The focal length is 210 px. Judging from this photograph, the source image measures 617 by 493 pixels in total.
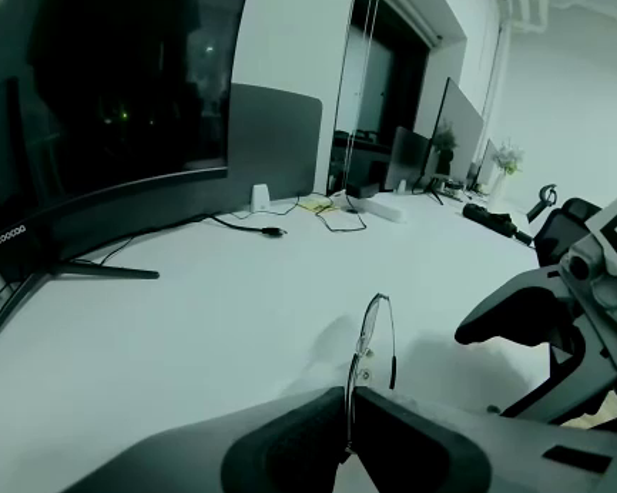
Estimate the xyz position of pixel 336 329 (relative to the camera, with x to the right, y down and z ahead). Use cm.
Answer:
(2.8, 8.6, 21.0)

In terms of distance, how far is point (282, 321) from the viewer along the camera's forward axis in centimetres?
21.8

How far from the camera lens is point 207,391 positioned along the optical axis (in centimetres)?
14.7

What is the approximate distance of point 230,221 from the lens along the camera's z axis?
0.442 metres

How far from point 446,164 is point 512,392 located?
1.005 metres

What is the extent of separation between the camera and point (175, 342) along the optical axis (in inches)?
7.31

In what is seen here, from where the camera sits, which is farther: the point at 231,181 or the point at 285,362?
the point at 231,181

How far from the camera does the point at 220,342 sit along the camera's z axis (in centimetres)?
19.1

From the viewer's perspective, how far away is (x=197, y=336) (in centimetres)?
19.4

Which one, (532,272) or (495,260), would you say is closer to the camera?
(532,272)

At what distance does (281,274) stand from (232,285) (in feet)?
0.214

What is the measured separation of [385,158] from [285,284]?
136.8cm

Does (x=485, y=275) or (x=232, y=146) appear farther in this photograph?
(x=232, y=146)

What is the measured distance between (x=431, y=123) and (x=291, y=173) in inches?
53.03

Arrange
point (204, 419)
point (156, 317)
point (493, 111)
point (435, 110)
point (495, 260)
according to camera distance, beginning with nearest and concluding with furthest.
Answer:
1. point (204, 419)
2. point (156, 317)
3. point (495, 260)
4. point (435, 110)
5. point (493, 111)

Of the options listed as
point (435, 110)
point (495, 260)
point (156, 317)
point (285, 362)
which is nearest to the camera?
point (285, 362)

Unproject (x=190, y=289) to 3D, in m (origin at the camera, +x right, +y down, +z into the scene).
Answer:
(-0.148, 0.049, 0.255)

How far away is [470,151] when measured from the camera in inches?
39.03

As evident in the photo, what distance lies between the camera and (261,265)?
0.310 metres

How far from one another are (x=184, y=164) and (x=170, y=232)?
0.152 metres

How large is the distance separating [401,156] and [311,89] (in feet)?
1.357

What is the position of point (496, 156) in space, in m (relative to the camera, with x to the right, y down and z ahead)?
(0.933, -0.522, 0.848)

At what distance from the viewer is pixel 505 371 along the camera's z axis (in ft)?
0.487
